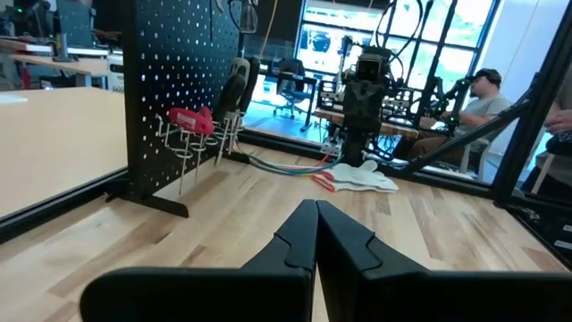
At what distance from the camera does the spot at pixel (292, 181) appear? (Unit: cm) Tell me briefly.
51.6 cm or so.
Which is at less depth: the spot at pixel (48, 179) or the spot at pixel (53, 279)? Tell me briefly.
The spot at pixel (53, 279) is closest.
Work out how far the spot at pixel (365, 234) is from the camera's viewpoint. (Unit: cm) Tell me briefly.
It's about 7.6 cm away.
how far away is the spot at pixel (95, 237) from the camera in this shot
(Unit: cm) Tell me briefly.
About 31.8 cm from the camera.
Measured from the camera, is the spot at pixel (84, 190) farther than the spot at pixel (34, 288)?
Yes.
What is the direct line distance between the spot at pixel (95, 237) and the spot at pixel (34, 288)? (Unit: cm) Tell me briefly.
approx 7.3 cm
